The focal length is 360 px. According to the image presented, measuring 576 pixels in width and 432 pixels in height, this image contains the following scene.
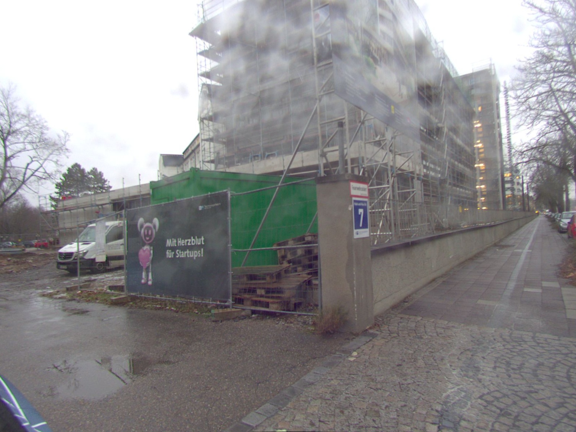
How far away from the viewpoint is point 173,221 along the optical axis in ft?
22.4

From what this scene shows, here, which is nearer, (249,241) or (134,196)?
(249,241)

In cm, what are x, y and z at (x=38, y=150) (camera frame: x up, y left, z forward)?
(449, 1749, 2551)

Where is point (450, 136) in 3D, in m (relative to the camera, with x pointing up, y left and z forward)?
(11.81, -25.15, 54.83)

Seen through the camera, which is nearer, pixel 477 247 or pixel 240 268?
pixel 240 268

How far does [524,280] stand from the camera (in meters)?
7.39

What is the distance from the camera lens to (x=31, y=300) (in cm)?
907

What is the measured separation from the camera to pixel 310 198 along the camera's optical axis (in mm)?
10666

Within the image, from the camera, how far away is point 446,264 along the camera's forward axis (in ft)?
28.2

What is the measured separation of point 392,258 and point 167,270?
4124mm

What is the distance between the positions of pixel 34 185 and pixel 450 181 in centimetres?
4344

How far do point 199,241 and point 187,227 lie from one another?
412 millimetres

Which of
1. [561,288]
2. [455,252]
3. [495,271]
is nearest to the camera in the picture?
[561,288]

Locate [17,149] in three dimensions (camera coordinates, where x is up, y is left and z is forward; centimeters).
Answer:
(483, 2037, 2739)

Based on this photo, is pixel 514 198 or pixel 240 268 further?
pixel 514 198

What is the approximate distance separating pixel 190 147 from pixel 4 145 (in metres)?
52.3

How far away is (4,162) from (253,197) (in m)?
24.4

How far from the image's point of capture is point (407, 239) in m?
6.68

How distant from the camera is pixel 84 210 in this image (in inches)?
1552

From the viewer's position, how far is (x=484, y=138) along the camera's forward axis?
220ft

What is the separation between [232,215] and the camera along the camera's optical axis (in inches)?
229

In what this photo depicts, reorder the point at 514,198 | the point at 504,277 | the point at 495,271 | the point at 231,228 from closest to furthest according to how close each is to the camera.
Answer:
1. the point at 231,228
2. the point at 504,277
3. the point at 495,271
4. the point at 514,198

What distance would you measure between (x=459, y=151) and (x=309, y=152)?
134ft
